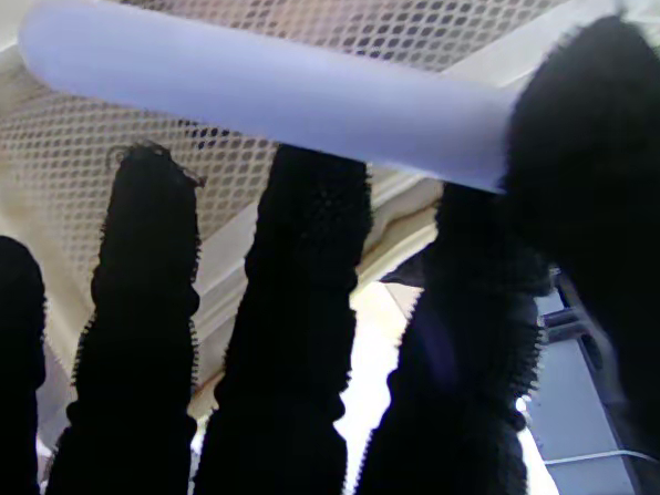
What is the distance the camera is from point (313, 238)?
0.11m

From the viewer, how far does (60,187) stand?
6.75 inches

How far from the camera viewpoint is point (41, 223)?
0.562 ft

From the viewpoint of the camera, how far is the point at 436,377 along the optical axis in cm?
10.2

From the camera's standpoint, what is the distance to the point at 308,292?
10.6 centimetres
